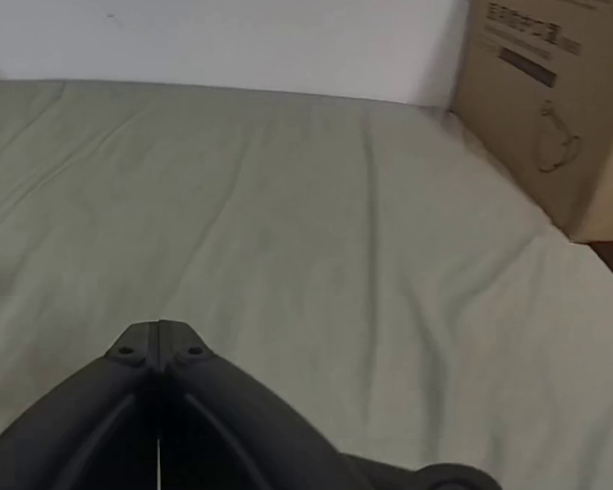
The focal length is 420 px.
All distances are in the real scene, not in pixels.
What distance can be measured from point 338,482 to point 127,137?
751 mm

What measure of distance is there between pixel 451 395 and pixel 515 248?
0.307 metres

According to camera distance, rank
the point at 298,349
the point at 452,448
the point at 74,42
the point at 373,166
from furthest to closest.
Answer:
1. the point at 74,42
2. the point at 373,166
3. the point at 298,349
4. the point at 452,448

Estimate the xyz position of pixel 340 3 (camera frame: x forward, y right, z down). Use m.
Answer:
(0.925, 0.116, -0.568)

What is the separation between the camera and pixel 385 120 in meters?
0.960

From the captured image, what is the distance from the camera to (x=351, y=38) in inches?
38.72

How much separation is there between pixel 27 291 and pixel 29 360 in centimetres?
9.5

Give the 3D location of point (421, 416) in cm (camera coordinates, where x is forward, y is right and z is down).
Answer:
(38.1, 11.5, 15.9)

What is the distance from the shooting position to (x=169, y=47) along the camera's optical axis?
924 mm

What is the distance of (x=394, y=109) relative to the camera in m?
1.037

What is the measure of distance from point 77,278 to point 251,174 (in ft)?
1.090

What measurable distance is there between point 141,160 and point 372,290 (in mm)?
416

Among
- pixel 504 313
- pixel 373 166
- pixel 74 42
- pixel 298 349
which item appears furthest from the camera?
pixel 74 42

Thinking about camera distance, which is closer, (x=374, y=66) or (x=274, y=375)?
(x=274, y=375)

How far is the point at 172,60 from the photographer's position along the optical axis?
0.947 meters

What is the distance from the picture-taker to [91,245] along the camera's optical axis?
464mm

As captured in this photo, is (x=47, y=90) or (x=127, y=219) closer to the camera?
(x=127, y=219)

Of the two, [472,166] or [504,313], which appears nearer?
[504,313]

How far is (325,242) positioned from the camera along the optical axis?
55.9 cm

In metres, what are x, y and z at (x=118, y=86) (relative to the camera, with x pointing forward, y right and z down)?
(0.900, -0.446, -0.383)

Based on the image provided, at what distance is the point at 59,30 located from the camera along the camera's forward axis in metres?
0.839

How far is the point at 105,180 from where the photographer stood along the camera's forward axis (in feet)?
1.890

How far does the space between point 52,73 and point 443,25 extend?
1.060 meters
